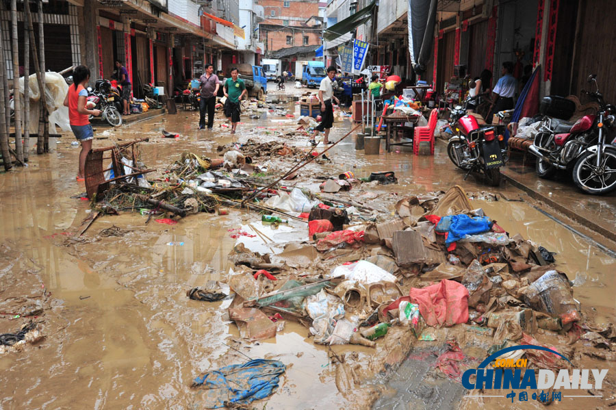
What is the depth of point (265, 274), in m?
4.512
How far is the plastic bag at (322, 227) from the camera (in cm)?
565.6
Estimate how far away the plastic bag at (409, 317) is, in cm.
362.5
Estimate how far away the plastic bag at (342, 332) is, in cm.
352.7
